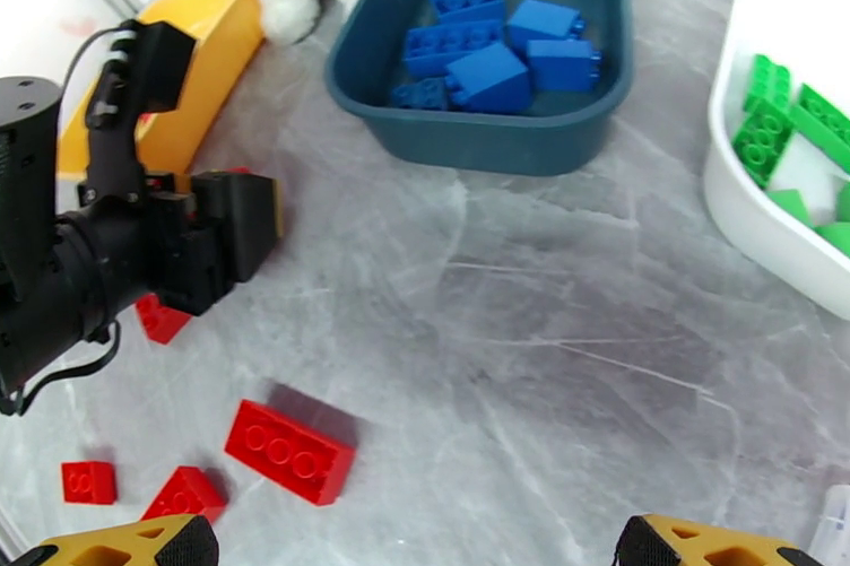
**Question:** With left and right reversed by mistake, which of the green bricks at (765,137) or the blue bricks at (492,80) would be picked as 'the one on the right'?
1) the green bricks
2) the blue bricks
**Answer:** 2

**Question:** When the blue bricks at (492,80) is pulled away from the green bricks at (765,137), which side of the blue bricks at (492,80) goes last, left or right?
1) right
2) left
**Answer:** 1

